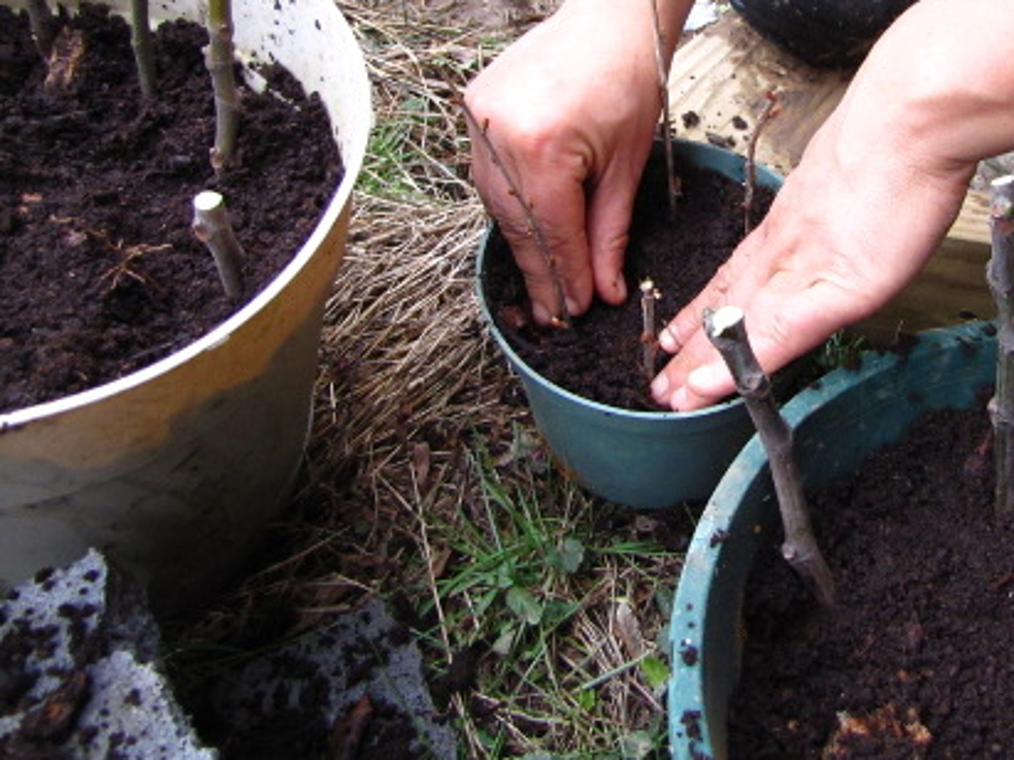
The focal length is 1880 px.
Tip to tip, the teal plastic pot at pixel 632,433 measures about 18.3 cm.
The camera is separated from the teal plastic pot at pixel 632,433 by 91.4 cm.
The camera is separated from the small twig at pixel 657,25 by 94.2 cm.
